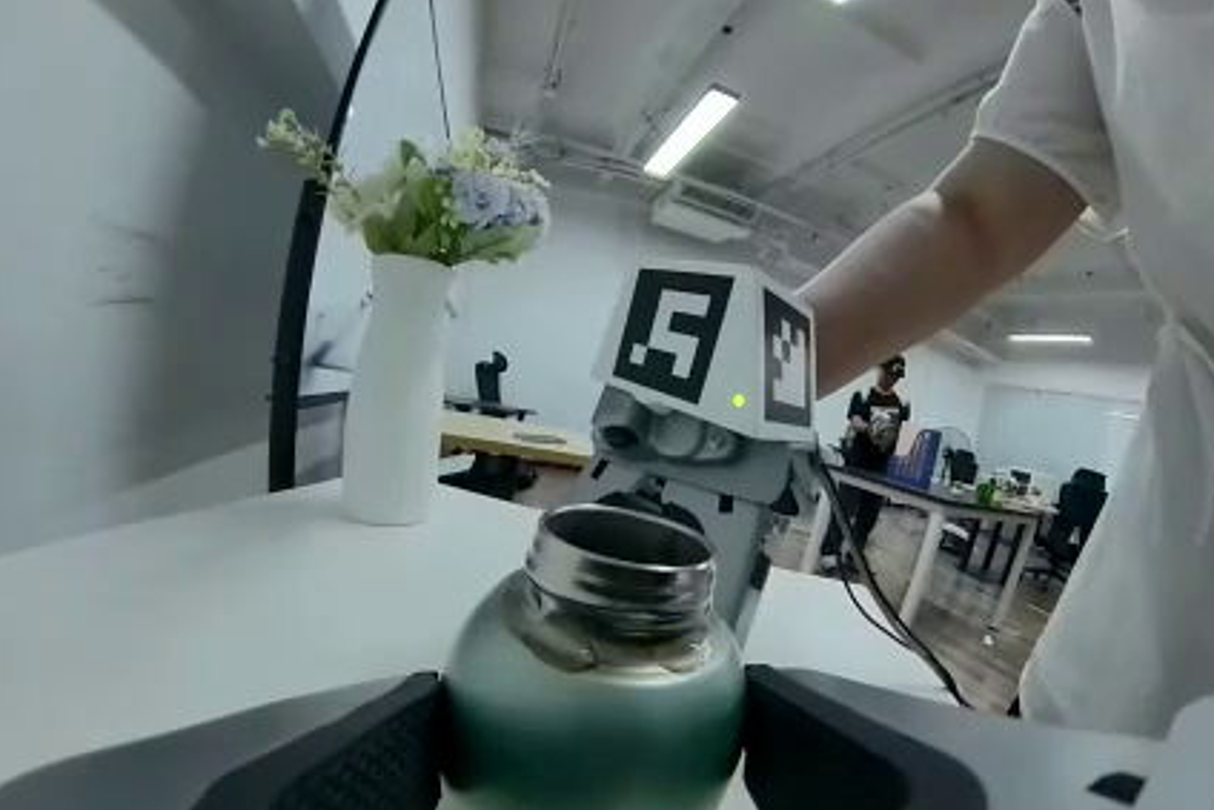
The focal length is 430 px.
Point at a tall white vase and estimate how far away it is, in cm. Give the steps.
Pixel: (396, 402)
Opposite edges: (354, 387), (442, 395)
Span in the image = √((442 - 354)² + (395 - 387)²) = 88 px
Physical span ≈ 7.9 cm
Depth = focal length · physical span / span in the image = 430 · 7.9 / 88 = 38.6 cm
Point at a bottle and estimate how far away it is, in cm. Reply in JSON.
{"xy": [594, 682], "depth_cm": 8.2}
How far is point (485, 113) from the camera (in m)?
3.048
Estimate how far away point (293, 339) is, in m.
0.518
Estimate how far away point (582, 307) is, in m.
4.448
